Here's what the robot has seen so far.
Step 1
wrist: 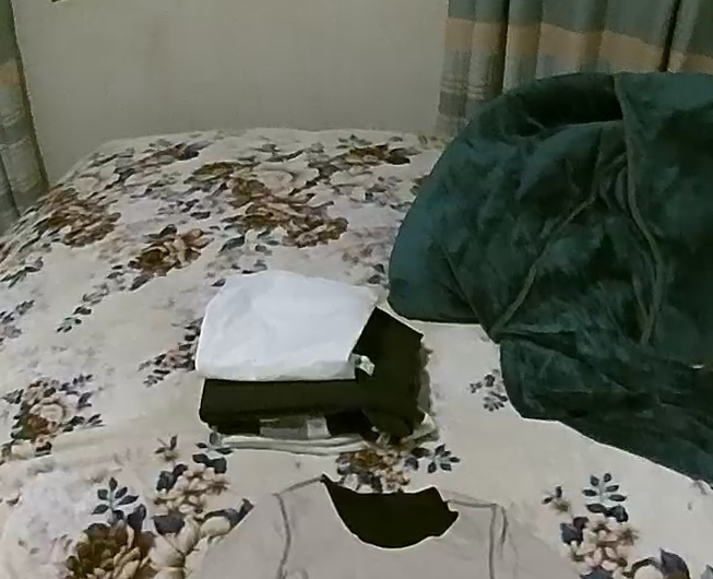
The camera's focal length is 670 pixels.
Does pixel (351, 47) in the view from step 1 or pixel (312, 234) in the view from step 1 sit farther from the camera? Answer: Pixel (351, 47) in the view from step 1, I'd say.
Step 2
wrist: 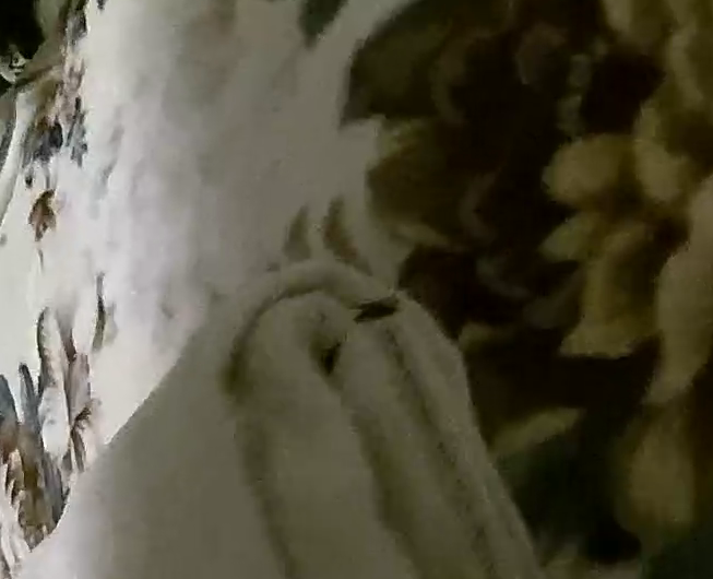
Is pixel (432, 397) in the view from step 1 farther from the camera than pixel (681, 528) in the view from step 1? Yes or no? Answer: yes
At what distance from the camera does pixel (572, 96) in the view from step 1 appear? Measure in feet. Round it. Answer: Maybe 4 feet.
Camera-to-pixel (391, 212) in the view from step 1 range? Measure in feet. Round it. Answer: Roughly 5 feet.
